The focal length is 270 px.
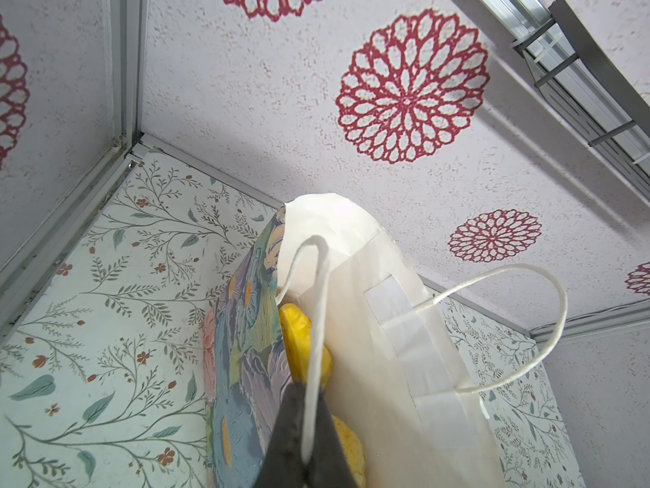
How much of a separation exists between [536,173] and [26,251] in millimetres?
790

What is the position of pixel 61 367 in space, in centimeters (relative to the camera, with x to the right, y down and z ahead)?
(-28.9, 12.6, 27.7)

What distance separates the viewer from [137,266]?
36.3cm

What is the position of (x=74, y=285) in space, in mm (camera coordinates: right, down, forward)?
(-310, 48, 313)

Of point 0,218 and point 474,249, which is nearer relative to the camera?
point 0,218

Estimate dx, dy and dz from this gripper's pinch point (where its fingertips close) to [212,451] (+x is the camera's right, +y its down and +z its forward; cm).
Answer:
(-11.8, 16.7, 20.4)

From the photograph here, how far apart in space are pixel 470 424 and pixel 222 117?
1.638 ft

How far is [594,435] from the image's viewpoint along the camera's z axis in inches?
29.56

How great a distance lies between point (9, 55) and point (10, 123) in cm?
6.4

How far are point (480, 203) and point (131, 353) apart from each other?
2.053 ft

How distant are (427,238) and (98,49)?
662 mm

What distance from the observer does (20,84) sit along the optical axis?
245 millimetres

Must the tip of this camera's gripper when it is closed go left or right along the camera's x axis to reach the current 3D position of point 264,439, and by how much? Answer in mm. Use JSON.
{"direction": "left", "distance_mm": 27}

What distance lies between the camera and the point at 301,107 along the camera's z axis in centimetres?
43.7

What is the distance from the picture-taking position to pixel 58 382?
0.270 m

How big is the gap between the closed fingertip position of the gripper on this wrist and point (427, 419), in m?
0.189

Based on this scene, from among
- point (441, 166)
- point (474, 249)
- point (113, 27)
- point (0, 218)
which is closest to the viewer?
point (0, 218)

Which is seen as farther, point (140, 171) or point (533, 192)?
point (533, 192)

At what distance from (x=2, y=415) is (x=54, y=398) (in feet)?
0.127

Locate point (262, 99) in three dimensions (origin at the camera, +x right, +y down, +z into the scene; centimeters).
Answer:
(-10.2, -21.8, 42.9)

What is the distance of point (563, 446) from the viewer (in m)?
0.709

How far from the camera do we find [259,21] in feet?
1.159

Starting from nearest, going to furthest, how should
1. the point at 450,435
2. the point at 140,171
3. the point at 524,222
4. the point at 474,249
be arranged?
1. the point at 450,435
2. the point at 140,171
3. the point at 524,222
4. the point at 474,249

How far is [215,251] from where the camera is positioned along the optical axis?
1.431 ft

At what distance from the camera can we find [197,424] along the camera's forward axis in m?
0.323

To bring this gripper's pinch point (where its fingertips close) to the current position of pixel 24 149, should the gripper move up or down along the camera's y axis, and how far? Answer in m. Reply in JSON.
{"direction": "up", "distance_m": 0.151}

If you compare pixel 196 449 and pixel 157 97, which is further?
pixel 157 97
